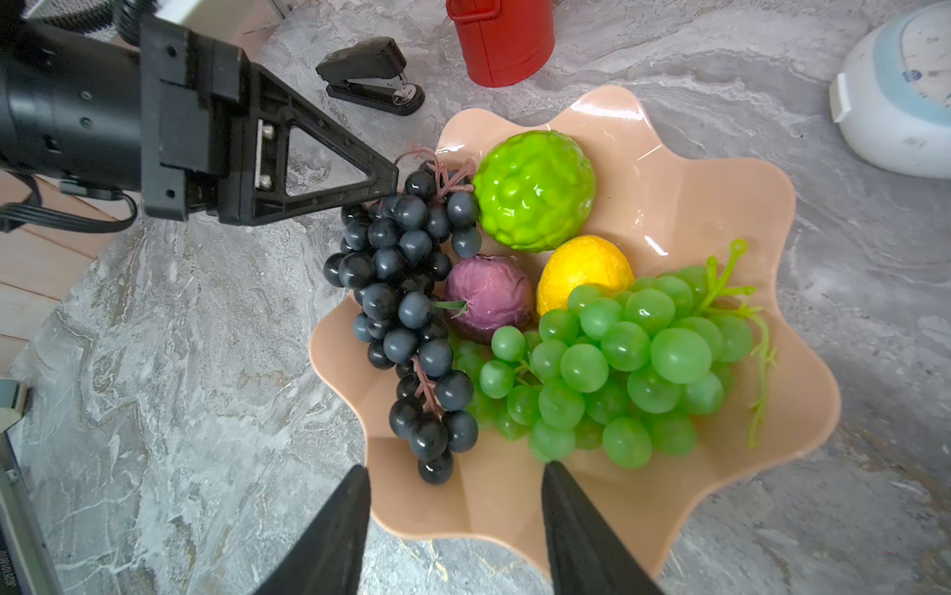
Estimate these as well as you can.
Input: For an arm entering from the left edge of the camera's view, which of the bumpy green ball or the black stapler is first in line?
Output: the black stapler
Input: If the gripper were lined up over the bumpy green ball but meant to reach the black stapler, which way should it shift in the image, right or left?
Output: left
